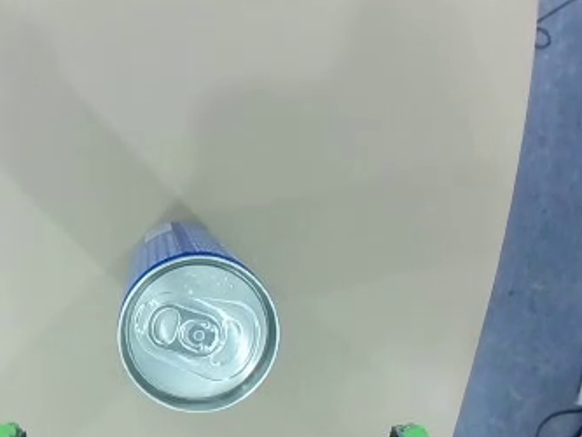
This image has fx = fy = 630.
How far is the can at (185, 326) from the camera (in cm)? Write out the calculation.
Actual size ≈ 5.2 cm
Opposite edges: (133, 379), (246, 266)
Size in pixels = √((246 − 133)² + (379 − 266)²) = 160 px
Distance = focal length × actual size ÷ size in pixels = 630 × 5.2 ÷ 160 = 20.5 cm
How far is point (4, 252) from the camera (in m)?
0.321
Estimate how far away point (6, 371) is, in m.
0.331
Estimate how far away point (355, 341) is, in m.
0.351
